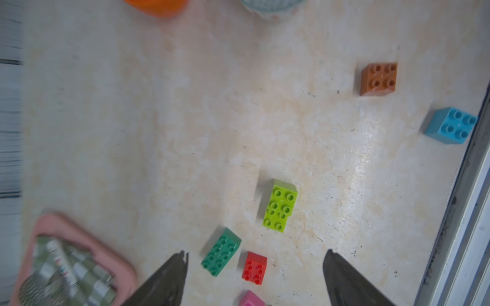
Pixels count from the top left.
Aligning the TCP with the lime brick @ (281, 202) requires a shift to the right.
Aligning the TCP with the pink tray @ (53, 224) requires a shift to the left.
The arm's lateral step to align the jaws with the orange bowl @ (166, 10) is ten centimetres left.
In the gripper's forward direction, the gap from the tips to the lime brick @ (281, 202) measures eleven centimetres.
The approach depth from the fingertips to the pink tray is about sixteen centimetres.
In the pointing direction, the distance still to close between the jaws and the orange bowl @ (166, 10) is twenty centimetres.
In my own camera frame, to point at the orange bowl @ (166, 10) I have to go up.
